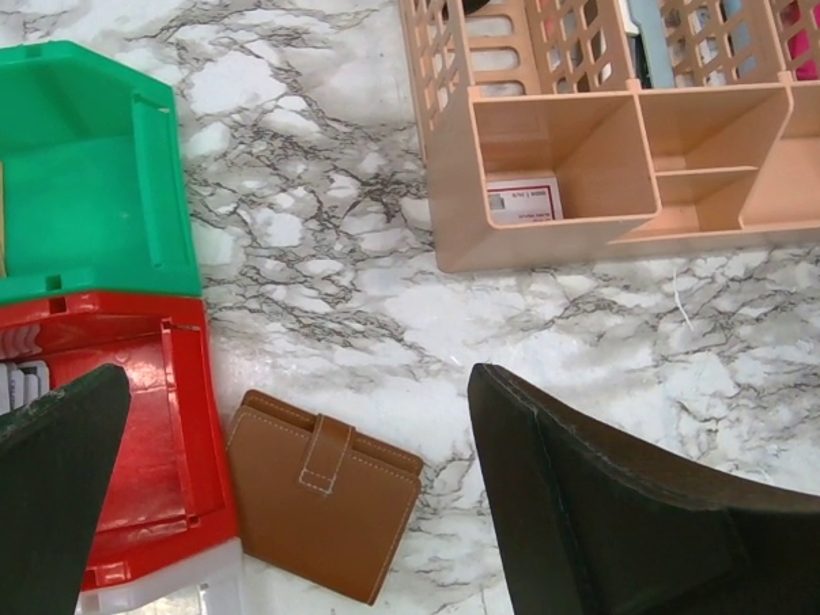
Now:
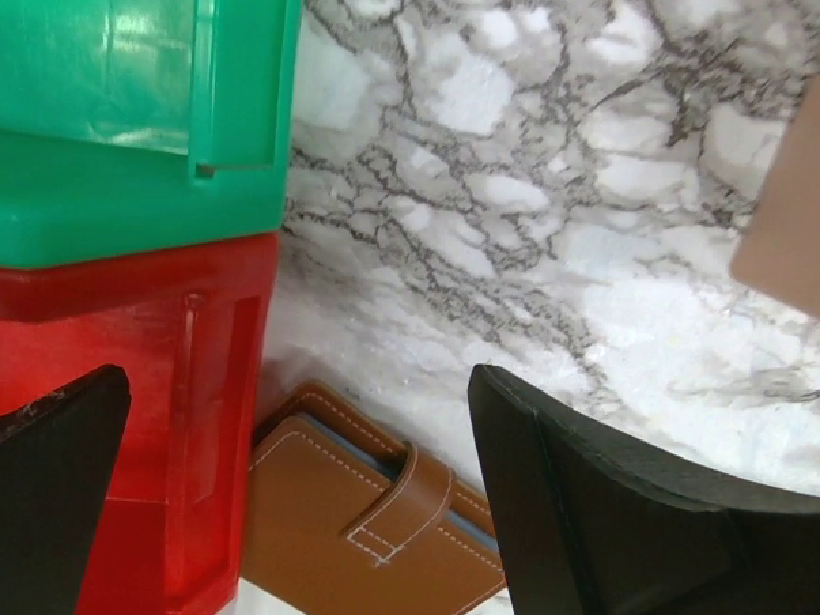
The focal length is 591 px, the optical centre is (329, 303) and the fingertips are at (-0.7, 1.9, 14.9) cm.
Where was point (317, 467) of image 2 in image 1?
[264, 434]
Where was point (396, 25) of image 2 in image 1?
[238, 212]
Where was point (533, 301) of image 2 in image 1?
[359, 317]
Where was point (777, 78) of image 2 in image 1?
[420, 180]
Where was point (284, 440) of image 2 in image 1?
[242, 419]
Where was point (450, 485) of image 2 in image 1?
[350, 433]
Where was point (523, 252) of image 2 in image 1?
[341, 293]
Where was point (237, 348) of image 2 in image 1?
[195, 357]
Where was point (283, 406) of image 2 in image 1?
[237, 410]
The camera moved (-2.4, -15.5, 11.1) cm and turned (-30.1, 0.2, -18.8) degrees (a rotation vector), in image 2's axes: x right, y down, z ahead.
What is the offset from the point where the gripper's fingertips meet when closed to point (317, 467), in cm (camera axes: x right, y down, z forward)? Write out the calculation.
Same point in image 1: (264, 434)
Lens distortion: small
Without the rotation = (264, 434) rotated by (30.1, -0.2, 18.8) degrees = (272, 91)
Disparity in y = 91 − 467 = -376 px
Pixels from centre = 91 − 303 = -212 px
Depth = (focal length × move down − pixels from centre × move ahead) ÷ disparity = (591 × (-15.5) − (-212) × 11.1) ÷ (-376) = (-9160.5 − (-2353.2)) ÷ (-376) = -6807.3 ÷ (-376) = 18.1 cm
Right of the camera = (x − centre x) × depth ÷ focal length = (317 − 329) × 18.1 ÷ 591 = -0.4 cm
Down from the camera = (y − centre y) × depth ÷ focal length = (467 − 303) × 18.1 ÷ 591 = 5.0 cm
Offset = (right, down, depth) − fingertips = (-0.4, 5.0, 18.1) − (-0.7, 1.9, 14.9) = (0.3, 3.1, 3.2) cm
Would the fingertips close on that exact spot? no
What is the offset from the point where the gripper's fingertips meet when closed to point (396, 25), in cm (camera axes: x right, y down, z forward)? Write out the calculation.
Same point in image 1: (238, 212)
Lens distortion: small
Without the rotation = (238, 212) rotated by (30.1, -0.2, 18.8) degrees = (315, -203)
Disparity in y = -203 − 25 = -228 px
Pixels from centre = -203 − 303 = -506 px
Depth = (focal length × move down − pixels from centre × move ahead) ÷ disparity = (591 × (-15.5) − (-506) × 11.1) ÷ (-228) = (-9160.5 − (-5616.6)) ÷ (-228) = -3543.9 ÷ (-228) = 15.5 cm
Right of the camera = (x − centre x) × depth ÷ focal length = (396 − 329) × 15.5 ÷ 591 = 1.8 cm
Down from the camera = (y − centre y) × depth ÷ focal length = (25 − 303) × 15.5 ÷ 591 = -7.3 cm
Offset = (right, down, depth) − fingertips = (1.8, -7.3, 15.5) − (-0.7, 1.9, 14.9) = (2.5, -9.2, 0.6) cm
Would the fingertips close on that exact spot? no
